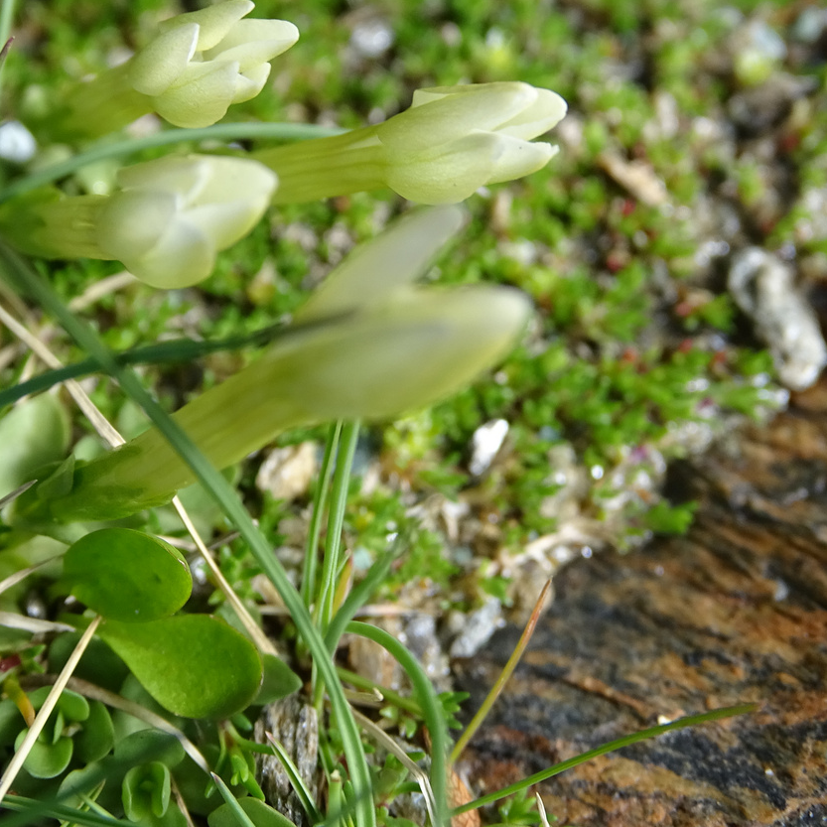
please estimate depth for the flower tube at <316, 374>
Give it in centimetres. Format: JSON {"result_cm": 6.9}
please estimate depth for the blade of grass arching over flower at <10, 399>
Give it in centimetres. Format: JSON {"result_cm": 7.4}
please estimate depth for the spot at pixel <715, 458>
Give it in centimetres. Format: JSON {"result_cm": 12.5}
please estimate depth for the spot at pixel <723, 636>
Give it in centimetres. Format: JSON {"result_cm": 10.7}
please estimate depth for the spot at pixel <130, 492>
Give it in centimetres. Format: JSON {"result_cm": 8.4}
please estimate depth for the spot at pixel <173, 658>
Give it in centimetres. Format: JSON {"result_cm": 9.1}
